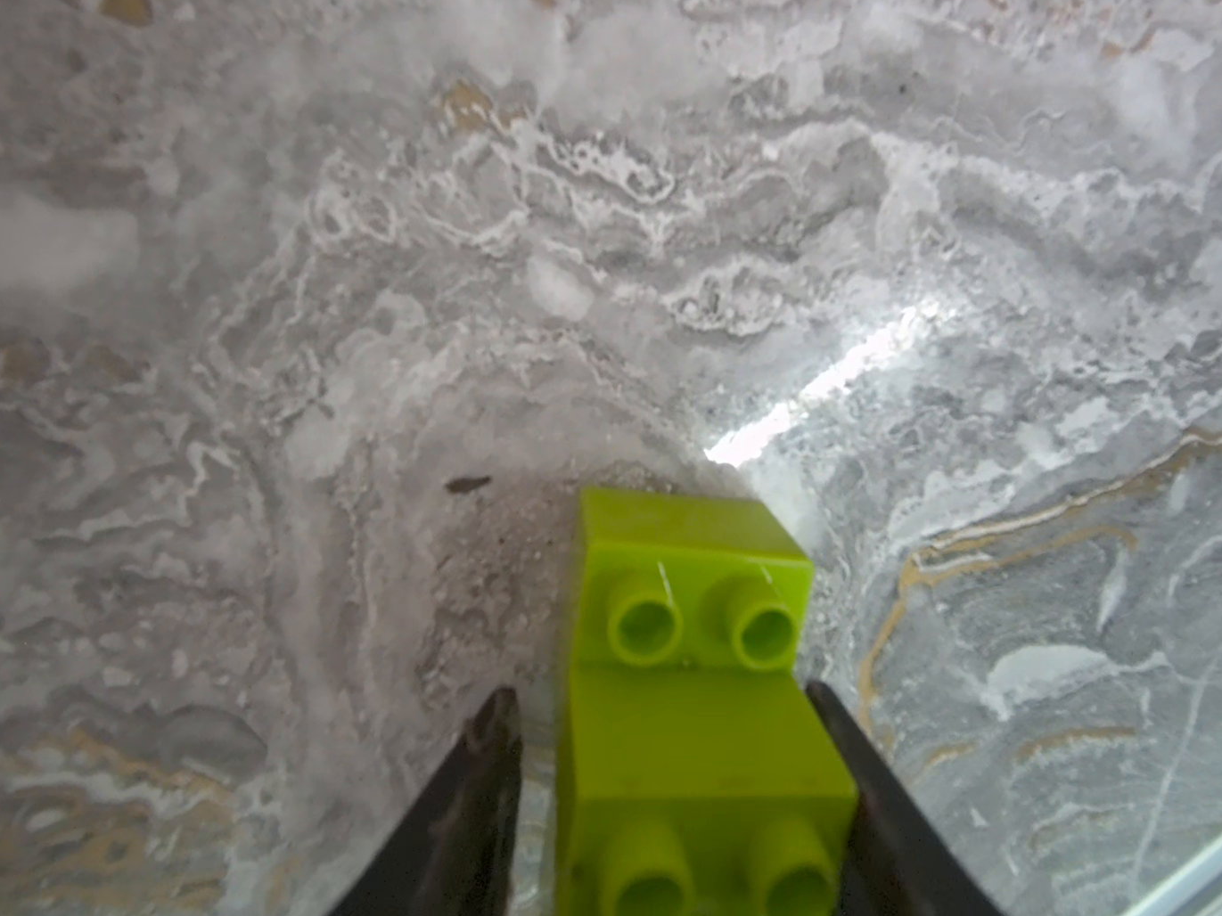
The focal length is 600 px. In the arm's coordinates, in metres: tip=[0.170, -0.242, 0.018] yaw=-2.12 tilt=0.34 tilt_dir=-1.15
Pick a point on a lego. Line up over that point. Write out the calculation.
Lego: pixel (708, 797)
Spot straight below the gripper: (663, 713)
Offset right in the picture ≈ -0.001 m
Offset up in the picture ≈ 0.013 m, after correcting for the viewing angle (in raw pixels, the point is below the landing spot)
Picture right, in the arm's axes = (cos(yaw), sin(yaw)) = (cos(-2.12), sin(-2.12)) = (-0.522, -0.853)
Picture up, in the arm's axes = (-sin(yaw), cos(yaw)) = (0.853, -0.522)
Move = offset right × picture right + offset up × picture up = -0.001 × (-0.522, -0.853) + 0.013 × (0.853, -0.522) = (0.012, -0.006) m
Target = tip + move = (0.170, -0.242) + (0.012, -0.006) = (0.182, -0.248) m
Length of the move = √(0.012² + (-0.006)²) = 0.013 m
Lined up to begin with (within 0.02 m)? 0.013 < 0.02, so yes
